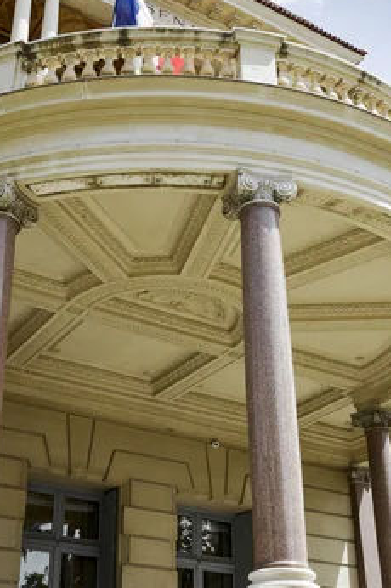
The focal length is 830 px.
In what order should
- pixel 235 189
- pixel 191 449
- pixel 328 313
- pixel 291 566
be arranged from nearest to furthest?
1. pixel 291 566
2. pixel 235 189
3. pixel 328 313
4. pixel 191 449

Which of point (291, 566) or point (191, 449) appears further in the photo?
point (191, 449)

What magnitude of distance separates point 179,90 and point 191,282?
12.8ft

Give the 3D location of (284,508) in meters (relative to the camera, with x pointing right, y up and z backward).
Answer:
(0.85, -2.05, -8.00)

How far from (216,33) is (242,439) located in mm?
9613

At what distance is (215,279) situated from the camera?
1314cm

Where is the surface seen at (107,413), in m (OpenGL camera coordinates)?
(-1.72, -2.35, -16.28)

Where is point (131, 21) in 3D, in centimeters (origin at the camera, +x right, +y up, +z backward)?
(-108, 461, -1405)

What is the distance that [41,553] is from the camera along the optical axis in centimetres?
1523

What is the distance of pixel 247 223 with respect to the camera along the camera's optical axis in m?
9.66

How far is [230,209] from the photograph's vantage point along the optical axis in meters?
9.89

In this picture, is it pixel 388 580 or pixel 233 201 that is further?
pixel 388 580

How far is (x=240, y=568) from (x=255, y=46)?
10.9 metres

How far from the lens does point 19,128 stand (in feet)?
33.3

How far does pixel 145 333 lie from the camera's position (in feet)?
47.7

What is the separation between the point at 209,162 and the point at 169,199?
164 centimetres

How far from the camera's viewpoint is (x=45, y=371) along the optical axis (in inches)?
606

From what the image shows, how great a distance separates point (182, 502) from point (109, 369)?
3.32 metres

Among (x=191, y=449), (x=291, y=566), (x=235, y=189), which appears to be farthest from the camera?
(x=191, y=449)

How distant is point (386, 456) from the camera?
623 inches

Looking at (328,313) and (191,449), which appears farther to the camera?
(191,449)

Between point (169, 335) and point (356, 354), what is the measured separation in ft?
11.5

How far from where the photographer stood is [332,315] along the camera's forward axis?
45.9 feet
